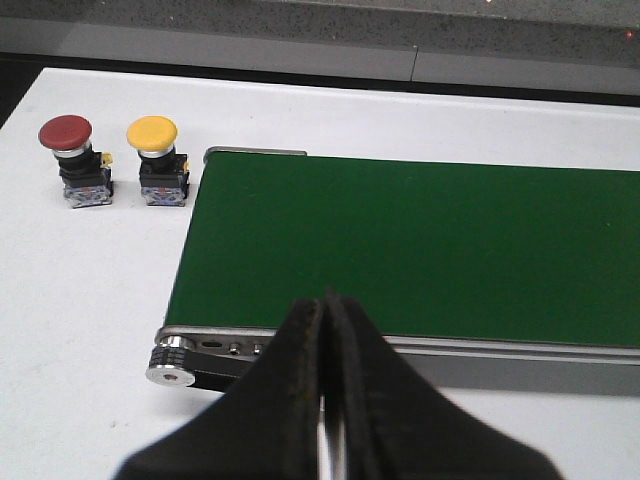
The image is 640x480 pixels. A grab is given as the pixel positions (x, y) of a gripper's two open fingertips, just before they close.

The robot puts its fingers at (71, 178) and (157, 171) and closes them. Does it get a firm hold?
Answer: No

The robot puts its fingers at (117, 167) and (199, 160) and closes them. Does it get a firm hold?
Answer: Yes

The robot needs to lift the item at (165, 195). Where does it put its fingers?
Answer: [[121, 167], [195, 151]]

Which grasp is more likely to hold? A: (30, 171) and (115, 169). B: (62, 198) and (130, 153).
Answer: A

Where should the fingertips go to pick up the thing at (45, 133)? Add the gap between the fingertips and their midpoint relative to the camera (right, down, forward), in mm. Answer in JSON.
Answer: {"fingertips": [[45, 173], [109, 146]], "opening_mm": 52, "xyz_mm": [-198, -47, 402]}

